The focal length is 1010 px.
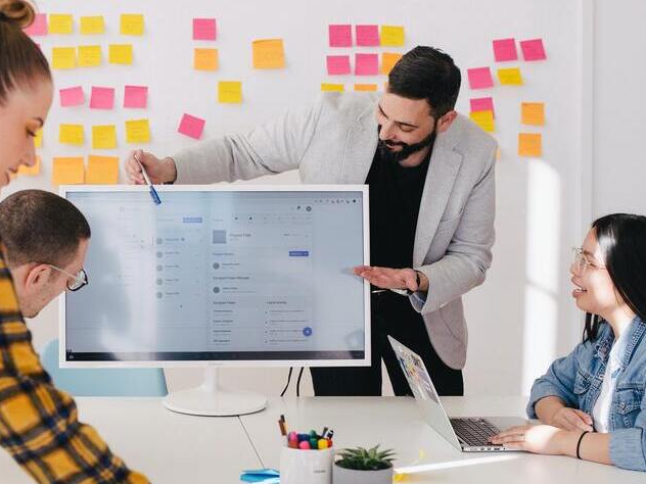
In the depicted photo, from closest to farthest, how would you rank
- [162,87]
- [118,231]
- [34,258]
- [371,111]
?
[34,258], [118,231], [371,111], [162,87]

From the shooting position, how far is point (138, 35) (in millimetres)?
3246

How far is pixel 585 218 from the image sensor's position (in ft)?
11.3

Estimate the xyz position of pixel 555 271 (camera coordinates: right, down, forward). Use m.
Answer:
(0.78, 0.10, 3.46)

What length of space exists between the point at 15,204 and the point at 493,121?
6.77 feet

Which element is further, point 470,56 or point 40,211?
point 470,56

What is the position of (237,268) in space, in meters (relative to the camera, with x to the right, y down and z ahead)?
(-0.17, 0.05, 2.06)

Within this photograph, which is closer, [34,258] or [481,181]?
[34,258]

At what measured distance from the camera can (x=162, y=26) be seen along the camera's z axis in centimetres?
326

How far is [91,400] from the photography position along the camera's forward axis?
2.14m

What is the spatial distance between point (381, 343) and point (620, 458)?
83 cm

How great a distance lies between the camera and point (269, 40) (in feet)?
10.8

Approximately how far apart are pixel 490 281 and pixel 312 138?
3.88ft

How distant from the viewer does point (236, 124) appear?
3.28 metres

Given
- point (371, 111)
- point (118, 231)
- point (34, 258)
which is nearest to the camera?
point (34, 258)

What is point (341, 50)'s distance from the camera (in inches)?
131

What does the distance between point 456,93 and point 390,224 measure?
0.34 meters

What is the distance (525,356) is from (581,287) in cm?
153

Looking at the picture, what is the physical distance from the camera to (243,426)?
1.94m

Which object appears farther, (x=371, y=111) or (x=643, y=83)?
(x=643, y=83)

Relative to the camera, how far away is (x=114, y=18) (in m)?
3.24

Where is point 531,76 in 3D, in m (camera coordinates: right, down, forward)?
(0.69, -0.55, 3.43)

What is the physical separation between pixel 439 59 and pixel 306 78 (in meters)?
1.09
